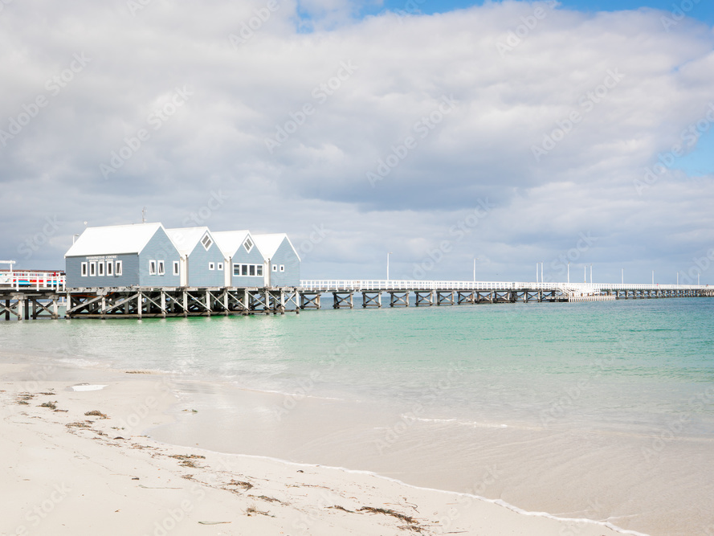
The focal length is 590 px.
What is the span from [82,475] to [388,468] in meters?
3.70

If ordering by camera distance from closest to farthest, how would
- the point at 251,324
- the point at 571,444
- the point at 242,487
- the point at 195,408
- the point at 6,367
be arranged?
the point at 242,487
the point at 571,444
the point at 195,408
the point at 6,367
the point at 251,324

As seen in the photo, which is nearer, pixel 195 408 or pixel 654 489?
pixel 654 489

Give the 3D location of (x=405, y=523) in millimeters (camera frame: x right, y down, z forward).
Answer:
(456, 2421, 5636)

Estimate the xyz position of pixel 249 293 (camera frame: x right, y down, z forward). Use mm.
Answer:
(-10515, 2519, 58100)

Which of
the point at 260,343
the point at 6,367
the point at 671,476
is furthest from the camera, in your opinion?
the point at 260,343

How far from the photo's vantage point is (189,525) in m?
4.79

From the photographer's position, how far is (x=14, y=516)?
4.61 metres

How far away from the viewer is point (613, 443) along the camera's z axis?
30.3 ft

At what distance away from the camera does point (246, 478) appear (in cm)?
673

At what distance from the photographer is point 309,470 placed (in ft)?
24.6

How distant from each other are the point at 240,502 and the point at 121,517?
1.13 metres

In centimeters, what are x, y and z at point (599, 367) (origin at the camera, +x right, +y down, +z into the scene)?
(801, 329, 1964)

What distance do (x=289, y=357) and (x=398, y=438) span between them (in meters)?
13.6

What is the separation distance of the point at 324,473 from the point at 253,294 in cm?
5273

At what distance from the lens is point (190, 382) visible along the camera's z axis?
16252 millimetres

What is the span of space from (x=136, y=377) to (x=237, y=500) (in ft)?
40.1

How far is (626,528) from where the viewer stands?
5.93 metres

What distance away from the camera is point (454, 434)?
976cm

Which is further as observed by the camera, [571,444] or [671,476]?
[571,444]

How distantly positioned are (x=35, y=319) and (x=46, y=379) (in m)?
38.8

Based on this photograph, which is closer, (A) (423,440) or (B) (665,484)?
(B) (665,484)

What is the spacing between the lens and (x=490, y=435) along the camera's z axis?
966 centimetres
